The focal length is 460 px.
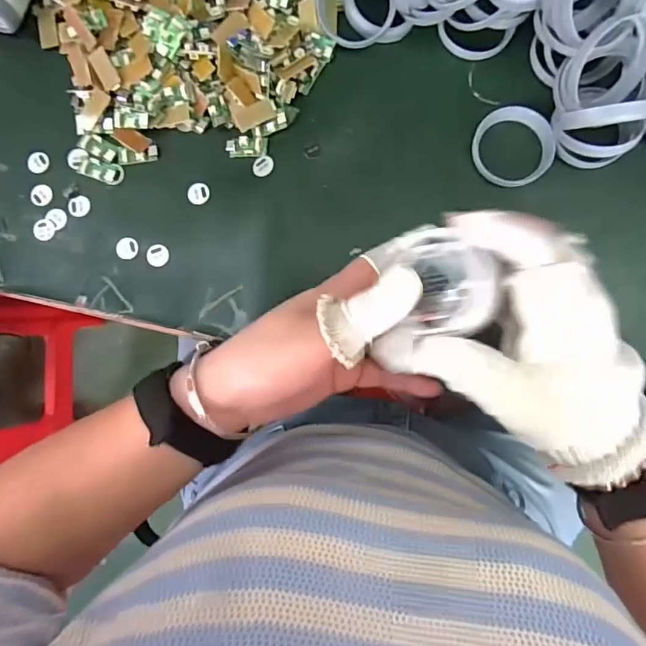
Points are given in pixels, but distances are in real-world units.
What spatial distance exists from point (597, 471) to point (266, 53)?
35.6 centimetres

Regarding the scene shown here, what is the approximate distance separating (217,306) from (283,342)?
0.135 m

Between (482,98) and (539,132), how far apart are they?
0.171 feet

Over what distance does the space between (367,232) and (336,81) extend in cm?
12.0

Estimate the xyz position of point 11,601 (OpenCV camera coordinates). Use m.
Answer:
(-0.156, 0.139, 0.235)

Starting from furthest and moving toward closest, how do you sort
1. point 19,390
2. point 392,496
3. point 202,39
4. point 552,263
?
point 19,390 → point 202,39 → point 392,496 → point 552,263

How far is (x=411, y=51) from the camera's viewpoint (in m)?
0.358

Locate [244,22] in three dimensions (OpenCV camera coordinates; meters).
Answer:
(-0.063, -0.244, 0.368)

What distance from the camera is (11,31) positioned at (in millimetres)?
386

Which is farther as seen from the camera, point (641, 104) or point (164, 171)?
point (164, 171)

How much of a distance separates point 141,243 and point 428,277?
9.35 inches

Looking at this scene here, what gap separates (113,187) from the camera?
0.372m

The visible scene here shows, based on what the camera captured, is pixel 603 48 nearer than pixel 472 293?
No

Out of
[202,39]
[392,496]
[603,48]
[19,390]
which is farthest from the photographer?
[19,390]

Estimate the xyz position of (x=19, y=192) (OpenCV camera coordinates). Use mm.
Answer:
(-246, -106, 375)

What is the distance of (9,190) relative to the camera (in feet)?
1.238

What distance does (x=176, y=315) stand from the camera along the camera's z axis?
35.3 centimetres

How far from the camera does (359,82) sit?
1.171 feet

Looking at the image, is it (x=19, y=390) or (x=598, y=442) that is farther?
(x=19, y=390)

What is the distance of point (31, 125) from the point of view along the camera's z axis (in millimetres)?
381

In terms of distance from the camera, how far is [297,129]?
35.5 centimetres

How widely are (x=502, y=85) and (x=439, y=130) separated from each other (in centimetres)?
5.7

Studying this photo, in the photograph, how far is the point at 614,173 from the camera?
13.81 inches
